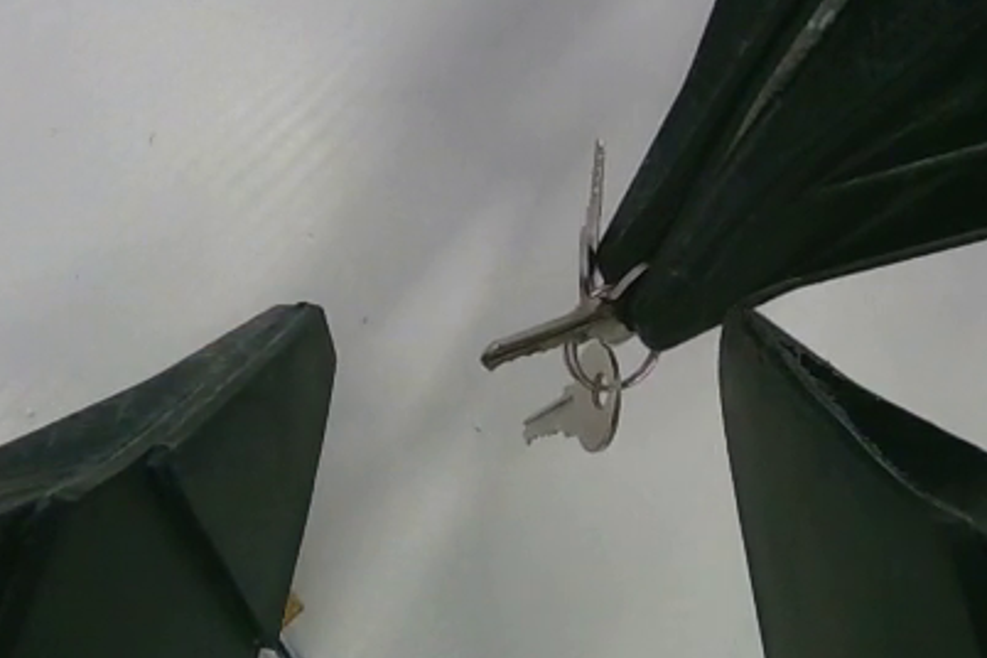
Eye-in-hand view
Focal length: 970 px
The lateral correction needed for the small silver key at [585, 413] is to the right.
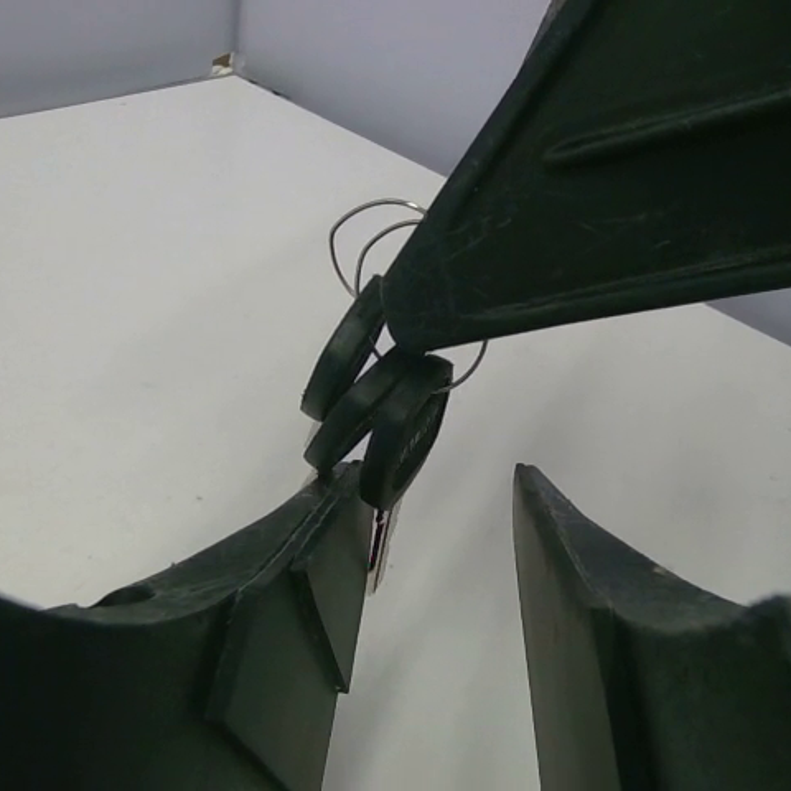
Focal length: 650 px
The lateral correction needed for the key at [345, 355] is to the left.
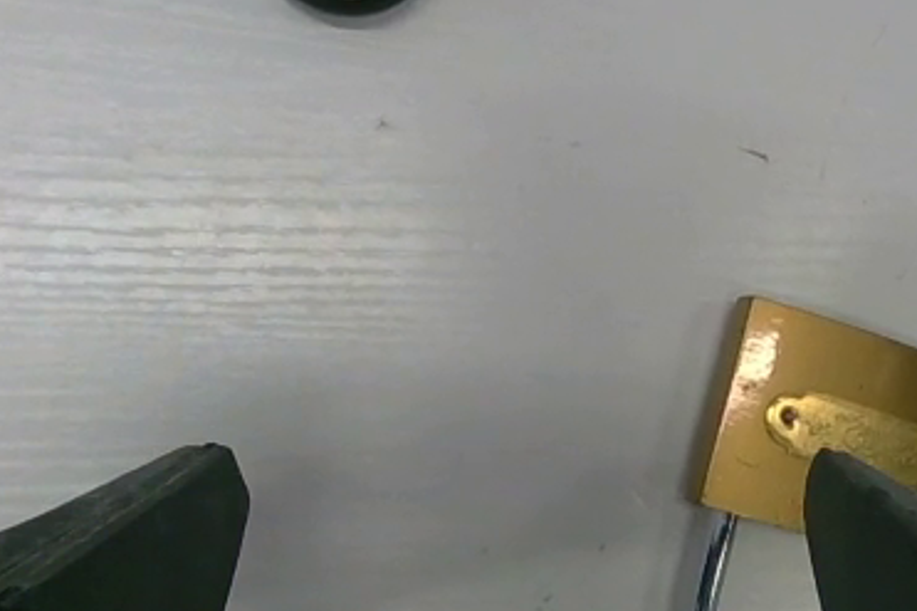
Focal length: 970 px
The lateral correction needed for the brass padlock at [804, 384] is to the right.
